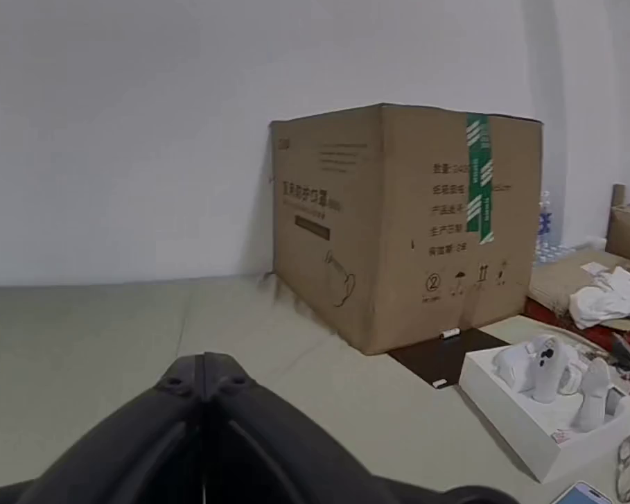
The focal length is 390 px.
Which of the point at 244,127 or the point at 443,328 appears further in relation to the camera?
the point at 244,127

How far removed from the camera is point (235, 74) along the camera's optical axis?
109.8cm

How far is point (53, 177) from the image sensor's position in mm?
931

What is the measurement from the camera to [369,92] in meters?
1.322

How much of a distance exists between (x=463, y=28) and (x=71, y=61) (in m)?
1.533

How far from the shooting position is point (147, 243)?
1.109 meters

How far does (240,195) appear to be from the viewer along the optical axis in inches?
47.34

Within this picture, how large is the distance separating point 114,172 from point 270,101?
0.533m

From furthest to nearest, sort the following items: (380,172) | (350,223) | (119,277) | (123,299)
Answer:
1. (119,277)
2. (123,299)
3. (350,223)
4. (380,172)

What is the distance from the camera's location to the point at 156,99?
1.012 meters

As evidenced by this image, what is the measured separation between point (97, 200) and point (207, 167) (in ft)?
1.144

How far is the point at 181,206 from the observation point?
1.128 meters

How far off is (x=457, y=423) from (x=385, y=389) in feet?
0.476

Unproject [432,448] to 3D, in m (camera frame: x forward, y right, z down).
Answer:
(0.532, 0.185, 0.283)

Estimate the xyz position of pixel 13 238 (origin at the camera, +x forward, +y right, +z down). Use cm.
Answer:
(91.6, -87.2, -1.4)

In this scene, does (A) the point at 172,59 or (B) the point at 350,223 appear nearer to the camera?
(B) the point at 350,223

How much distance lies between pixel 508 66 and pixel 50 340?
6.751ft

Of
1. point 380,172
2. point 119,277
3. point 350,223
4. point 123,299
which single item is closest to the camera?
point 380,172

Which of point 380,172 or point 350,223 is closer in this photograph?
point 380,172

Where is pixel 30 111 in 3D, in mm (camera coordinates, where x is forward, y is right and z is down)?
(852, -788, -389)

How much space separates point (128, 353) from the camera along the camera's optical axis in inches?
27.70

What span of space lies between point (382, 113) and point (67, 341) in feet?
2.549

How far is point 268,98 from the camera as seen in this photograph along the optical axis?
1.165 m
